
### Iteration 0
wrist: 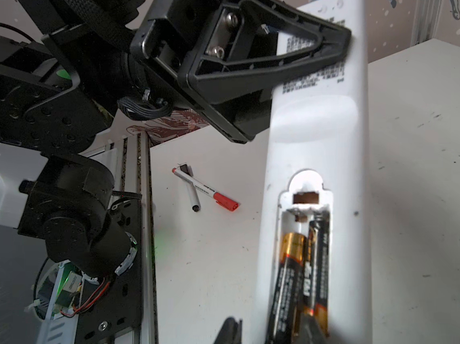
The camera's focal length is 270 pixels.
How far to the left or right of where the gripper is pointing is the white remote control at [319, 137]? right by 2.4 cm
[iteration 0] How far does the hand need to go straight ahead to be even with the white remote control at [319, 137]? ~5.6 cm

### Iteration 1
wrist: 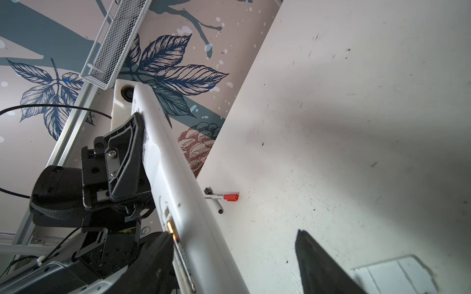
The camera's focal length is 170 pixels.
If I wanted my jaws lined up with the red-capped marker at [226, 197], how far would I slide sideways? left by 1.7 cm
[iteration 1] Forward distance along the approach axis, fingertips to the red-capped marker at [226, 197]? ~22.7 cm
